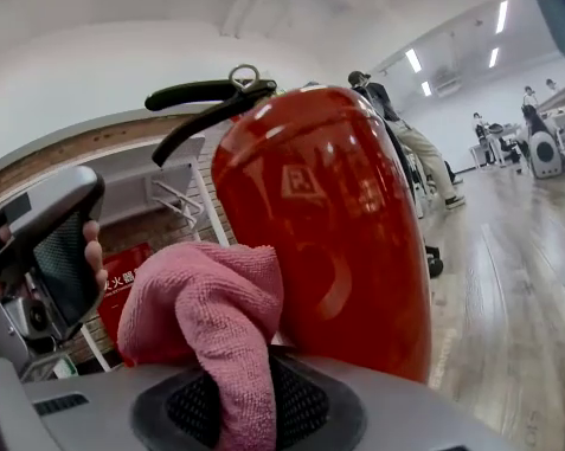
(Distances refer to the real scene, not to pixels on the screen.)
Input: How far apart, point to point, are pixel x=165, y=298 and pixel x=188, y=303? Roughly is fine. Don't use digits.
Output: fourteen millimetres
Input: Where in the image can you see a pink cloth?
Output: x=217, y=302
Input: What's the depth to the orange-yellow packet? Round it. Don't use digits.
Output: not visible
